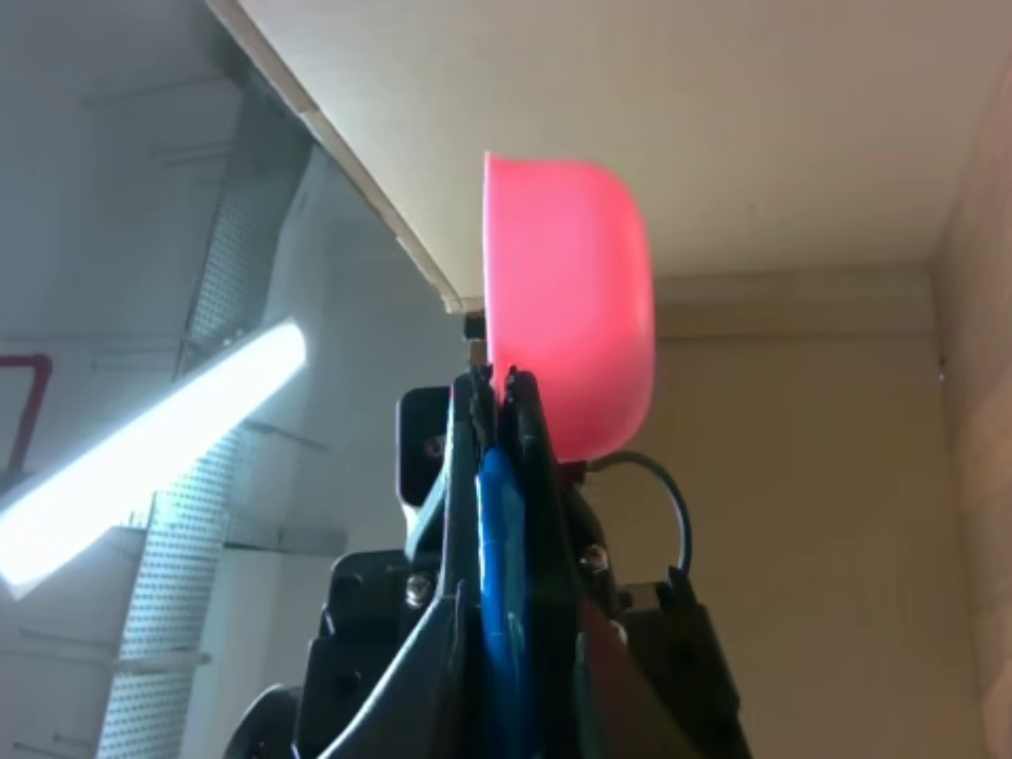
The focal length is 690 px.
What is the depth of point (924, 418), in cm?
92.8
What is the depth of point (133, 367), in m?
2.128
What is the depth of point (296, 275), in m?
2.621
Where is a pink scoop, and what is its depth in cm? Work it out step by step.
Location: (563, 239)
Edge pixels: (569, 161), (569, 460)
Span in pixels = 460 - 161 = 299 px
True span ≈ 5.9 cm
Depth = focal length · true span / span in pixels = 690 · 5.9 / 299 = 13.6 cm
